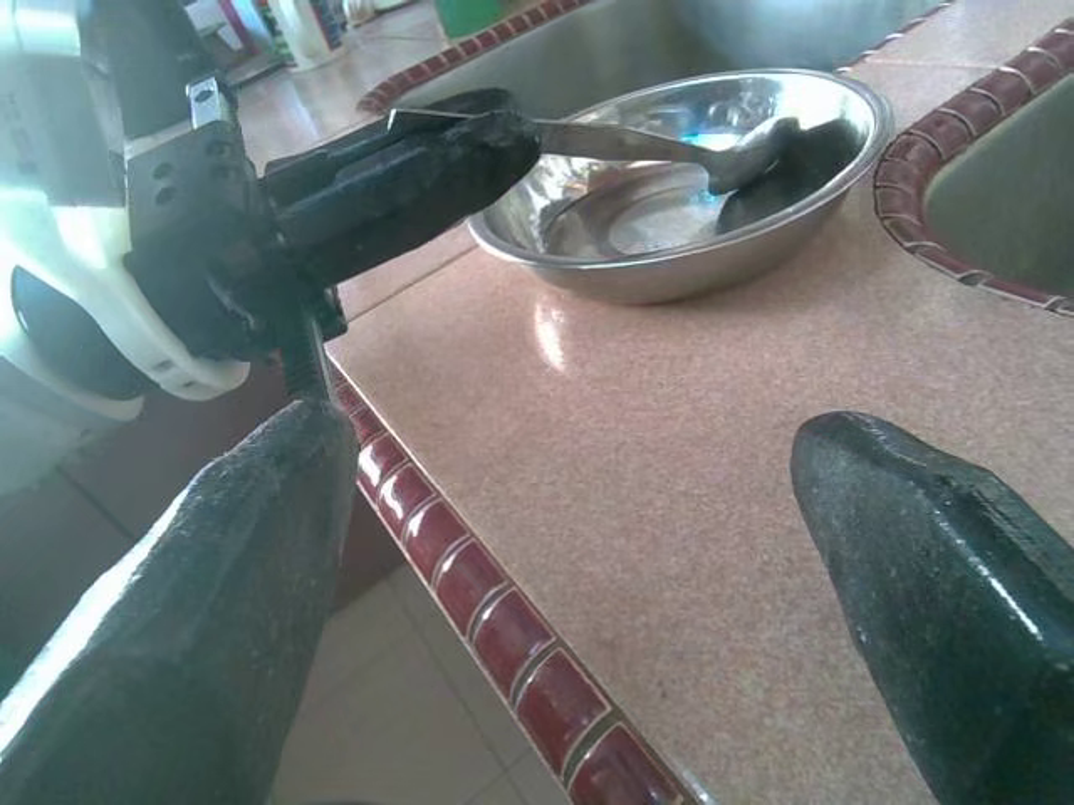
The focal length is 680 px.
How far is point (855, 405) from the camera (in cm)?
16.6
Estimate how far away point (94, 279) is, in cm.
14.5
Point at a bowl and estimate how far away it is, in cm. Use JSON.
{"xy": [631, 233], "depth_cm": 26.3}
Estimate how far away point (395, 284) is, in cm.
29.9
